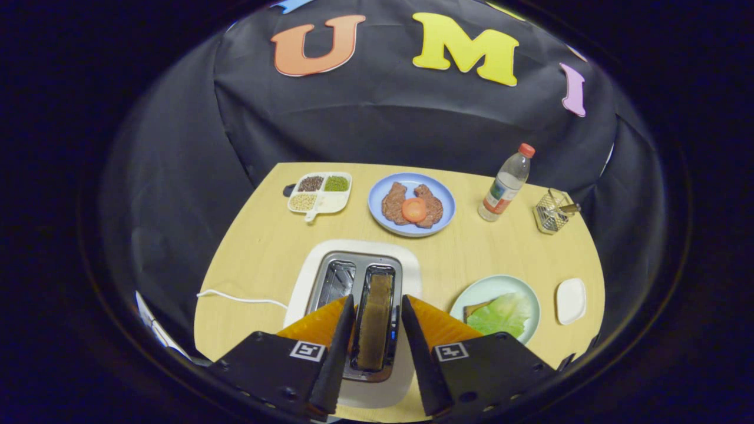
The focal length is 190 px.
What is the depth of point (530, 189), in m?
0.52
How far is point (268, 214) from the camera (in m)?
0.43
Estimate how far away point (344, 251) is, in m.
0.19
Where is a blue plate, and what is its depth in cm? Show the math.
Location: (412, 180)
Opposite edges: (369, 204), (455, 204)
Size in the image = 455 − 369 = 86 px
Real size ≈ 20.8 cm
Distance = focal length × real size ÷ size in the image = 190 × 20.8 ÷ 86 = 46.0 cm
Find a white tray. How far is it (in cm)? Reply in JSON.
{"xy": [331, 201], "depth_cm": 44.3}
